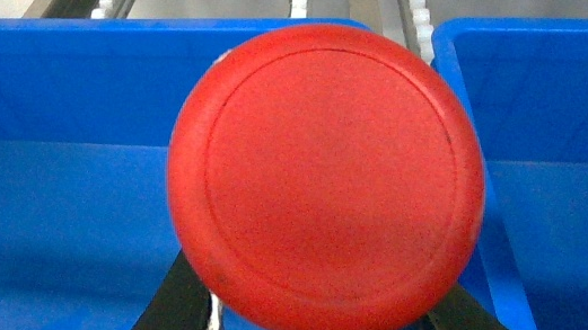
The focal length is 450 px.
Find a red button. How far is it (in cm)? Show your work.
Position in the image: (325, 180)
Endpoints: (167, 183), (483, 183)
Span in the image = 483 - 167 = 316 px
True span ~ 4.4 cm
Depth = focal length * true span / span in the image = 450 * 4.4 / 316 = 6.3 cm
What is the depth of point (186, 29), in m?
0.354
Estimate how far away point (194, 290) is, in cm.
6.8
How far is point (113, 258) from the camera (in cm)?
40.4
